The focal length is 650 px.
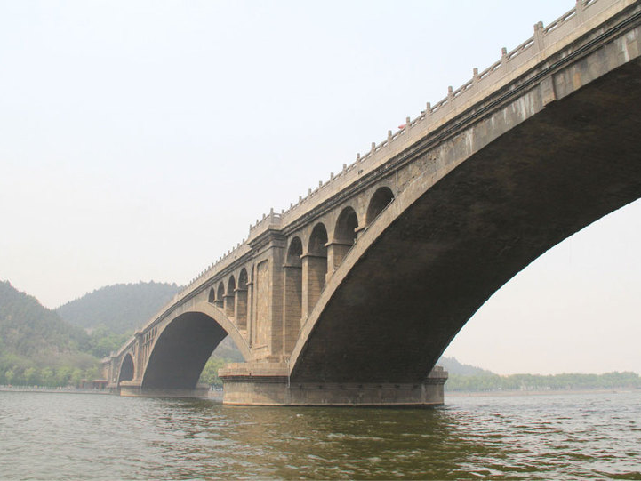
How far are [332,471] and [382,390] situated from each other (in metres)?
27.5

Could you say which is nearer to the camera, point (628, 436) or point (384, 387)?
point (628, 436)

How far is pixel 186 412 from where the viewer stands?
134 ft

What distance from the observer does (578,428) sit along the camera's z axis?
25.6 m

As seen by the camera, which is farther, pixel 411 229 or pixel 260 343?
pixel 260 343

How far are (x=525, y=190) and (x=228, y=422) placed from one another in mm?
15835

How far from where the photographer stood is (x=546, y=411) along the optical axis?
4339 centimetres

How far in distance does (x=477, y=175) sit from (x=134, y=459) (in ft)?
54.1

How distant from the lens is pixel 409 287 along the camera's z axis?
35.7 m

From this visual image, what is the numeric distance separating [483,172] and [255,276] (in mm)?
22846

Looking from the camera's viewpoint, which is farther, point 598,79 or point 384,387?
point 384,387

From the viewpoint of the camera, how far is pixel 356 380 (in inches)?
1574

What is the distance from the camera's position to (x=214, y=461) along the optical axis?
1545 cm

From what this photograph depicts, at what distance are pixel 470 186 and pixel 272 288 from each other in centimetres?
1784

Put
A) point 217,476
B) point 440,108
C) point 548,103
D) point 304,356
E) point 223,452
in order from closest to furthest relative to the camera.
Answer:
point 217,476 < point 223,452 < point 548,103 < point 440,108 < point 304,356

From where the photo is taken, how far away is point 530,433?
910 inches

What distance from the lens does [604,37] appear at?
18.6 metres

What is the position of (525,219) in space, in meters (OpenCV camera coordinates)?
(9.52, -0.99, 30.28)

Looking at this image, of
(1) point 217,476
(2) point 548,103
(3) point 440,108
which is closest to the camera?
(1) point 217,476

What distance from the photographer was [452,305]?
38.4 meters

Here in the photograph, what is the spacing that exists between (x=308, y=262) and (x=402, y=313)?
620cm

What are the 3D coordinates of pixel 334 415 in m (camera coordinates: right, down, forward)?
(0.67, 8.21, 30.65)

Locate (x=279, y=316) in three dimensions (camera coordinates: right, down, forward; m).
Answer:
(-2.56, 4.72, 40.89)
